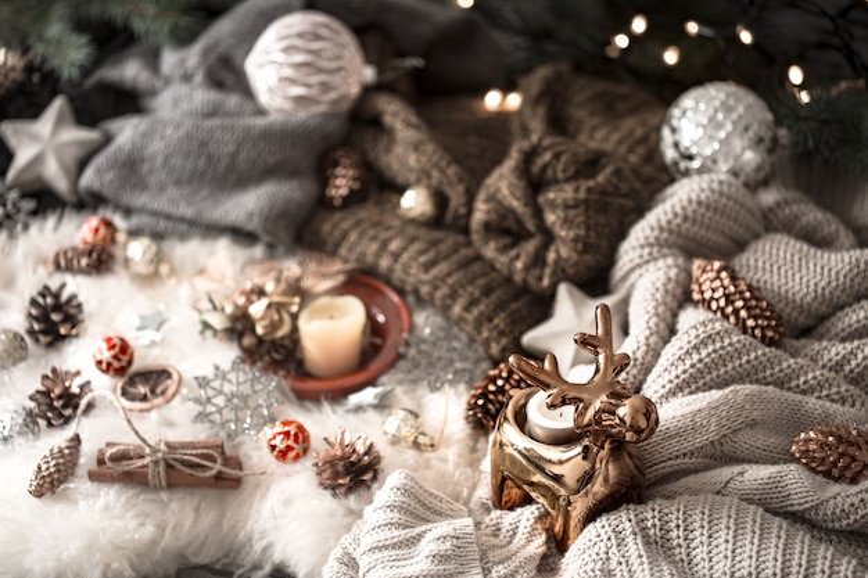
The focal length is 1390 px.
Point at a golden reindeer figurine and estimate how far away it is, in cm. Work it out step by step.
Position in the image: (585, 456)
Endpoints: (558, 548), (608, 307)
Size in pixels = √((608 - 558)² + (548 - 307)²) = 246 px
Physical size ≈ 14.2 cm
Depth = focal length × physical size / size in pixels = 1390 × 14.2 / 246 = 80.2 cm
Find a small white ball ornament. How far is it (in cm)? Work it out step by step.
Position in the image: (305, 65)
Endpoints: (244, 69), (363, 61)
Size in pixels = √((363 - 244)² + (69 - 61)²) = 119 px
Physical size ≈ 9.4 cm
Depth = focal length × physical size / size in pixels = 1390 × 9.4 / 119 = 109.8 cm
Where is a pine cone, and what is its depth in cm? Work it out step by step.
Position in the image: (735, 301)
Endpoints: (693, 266), (781, 338)
Size in pixels = √((781 - 693)² + (338 - 266)²) = 114 px
Physical size ≈ 7.3 cm
Depth = focal length × physical size / size in pixels = 1390 × 7.3 / 114 = 89.0 cm
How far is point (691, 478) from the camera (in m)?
0.835
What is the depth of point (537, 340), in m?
0.959
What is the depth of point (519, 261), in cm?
98.7
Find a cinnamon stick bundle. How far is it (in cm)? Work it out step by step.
Position in the image: (169, 467)
Endpoints: (88, 470), (241, 467)
Size in pixels = √((241 - 88)² + (470 - 467)²) = 153 px
Physical size ≈ 9.9 cm
Depth = focal length × physical size / size in pixels = 1390 × 9.9 / 153 = 89.9 cm
